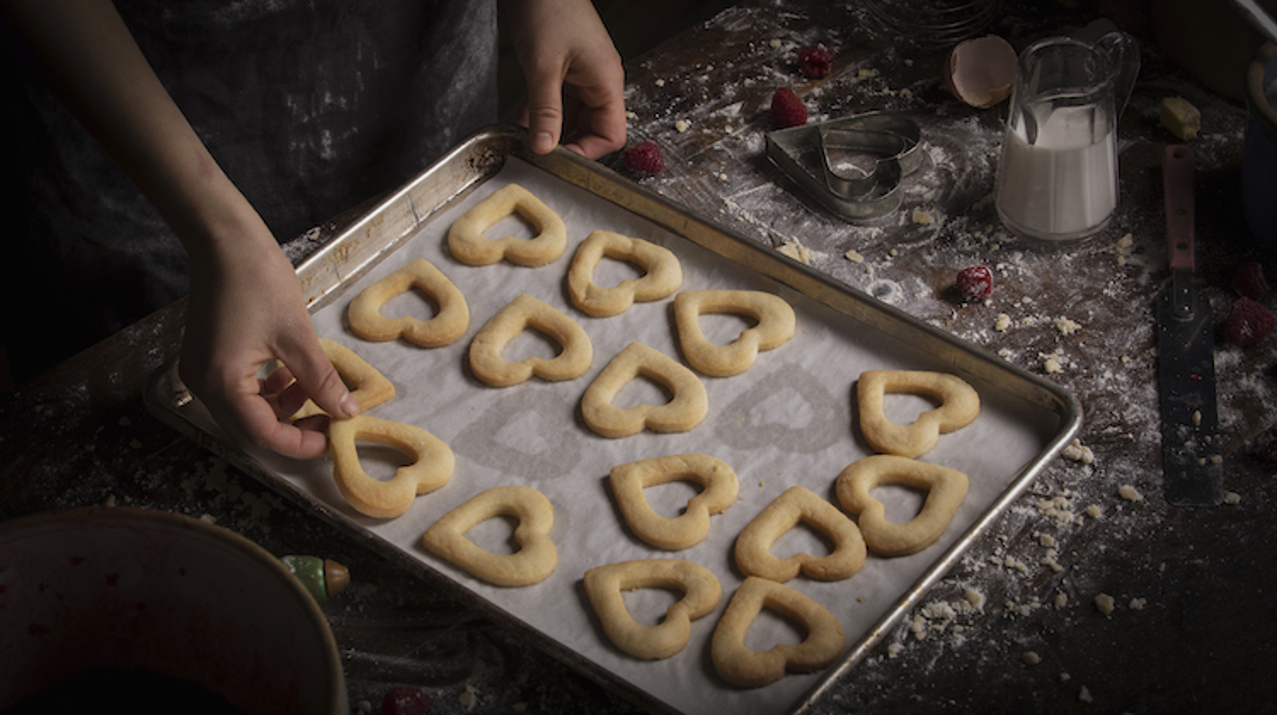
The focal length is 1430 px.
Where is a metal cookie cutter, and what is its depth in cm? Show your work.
Location: (848, 159)
Opposite edges: (768, 155), (920, 164)
Span in the image = √((920 − 768)² + (164 − 155)²) = 152 px
Actual span ≈ 10.7 cm
Distance = focal length × actual span / span in the image = 1430 × 10.7 / 152 = 100.7 cm
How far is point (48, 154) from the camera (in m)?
0.94
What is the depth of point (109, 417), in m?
0.88
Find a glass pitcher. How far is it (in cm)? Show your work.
Location: (1065, 137)
Opposite edges: (1039, 239), (1087, 43)
Span in the image = √((1087 − 1039)² + (239 − 43)²) = 202 px
Actual span ≈ 13.2 cm
Distance = focal length × actual span / span in the image = 1430 × 13.2 / 202 = 93.4 cm
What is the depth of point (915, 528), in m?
0.80
